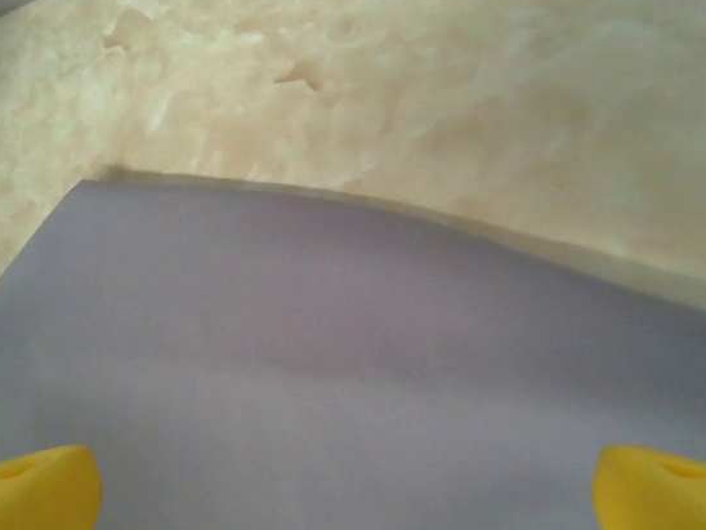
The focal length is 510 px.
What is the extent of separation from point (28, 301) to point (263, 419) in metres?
0.203

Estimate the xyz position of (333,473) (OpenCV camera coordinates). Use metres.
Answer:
(-0.007, 0.077, 0.185)

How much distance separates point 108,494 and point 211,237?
0.451ft

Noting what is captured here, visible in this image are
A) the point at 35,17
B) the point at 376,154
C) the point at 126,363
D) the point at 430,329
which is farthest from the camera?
the point at 35,17

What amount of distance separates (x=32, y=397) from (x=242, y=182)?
19.0 centimetres

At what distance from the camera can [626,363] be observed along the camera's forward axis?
0.145 m

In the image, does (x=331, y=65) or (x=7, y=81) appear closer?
(x=331, y=65)

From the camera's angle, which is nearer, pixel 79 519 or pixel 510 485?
pixel 79 519

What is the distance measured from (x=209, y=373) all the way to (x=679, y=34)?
8.38 inches

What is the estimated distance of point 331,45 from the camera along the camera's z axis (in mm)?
224

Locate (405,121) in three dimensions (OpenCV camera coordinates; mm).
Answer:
(20, -55, 198)

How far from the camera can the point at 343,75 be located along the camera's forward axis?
0.713 ft

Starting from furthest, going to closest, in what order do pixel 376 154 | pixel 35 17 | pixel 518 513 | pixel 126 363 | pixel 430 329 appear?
pixel 35 17 > pixel 126 363 > pixel 376 154 > pixel 430 329 > pixel 518 513

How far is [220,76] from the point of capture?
0.258 metres

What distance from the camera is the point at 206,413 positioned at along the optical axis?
221 mm

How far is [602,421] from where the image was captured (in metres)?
0.145

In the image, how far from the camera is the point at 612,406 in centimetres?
14.5

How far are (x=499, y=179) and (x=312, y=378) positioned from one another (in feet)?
0.332

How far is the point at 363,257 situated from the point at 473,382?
0.062 metres

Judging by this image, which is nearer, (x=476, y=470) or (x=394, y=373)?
(x=476, y=470)

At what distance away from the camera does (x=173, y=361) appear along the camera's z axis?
0.238 metres

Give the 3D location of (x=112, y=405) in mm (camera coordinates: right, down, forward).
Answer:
(-123, 72, 254)

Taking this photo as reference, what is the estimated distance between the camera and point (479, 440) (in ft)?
0.529
